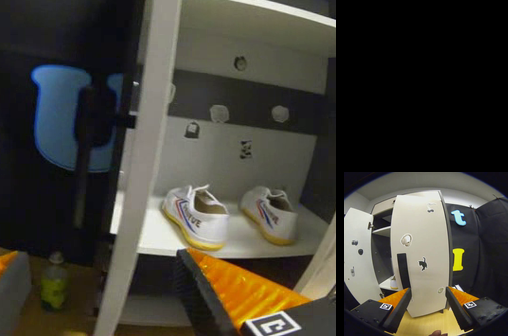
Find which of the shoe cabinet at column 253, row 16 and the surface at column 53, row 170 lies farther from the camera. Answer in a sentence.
The surface at column 53, row 170 sits farther back.

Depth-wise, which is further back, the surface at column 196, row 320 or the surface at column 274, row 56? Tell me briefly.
The surface at column 274, row 56, I'd say.

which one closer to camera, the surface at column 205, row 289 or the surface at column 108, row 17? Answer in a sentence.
The surface at column 205, row 289 is closest.

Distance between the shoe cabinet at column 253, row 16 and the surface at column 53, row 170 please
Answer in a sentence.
It comes to 67.9 centimetres.

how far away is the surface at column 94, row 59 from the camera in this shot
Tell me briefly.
74.5 centimetres or so.

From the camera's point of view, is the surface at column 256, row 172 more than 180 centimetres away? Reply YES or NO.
NO

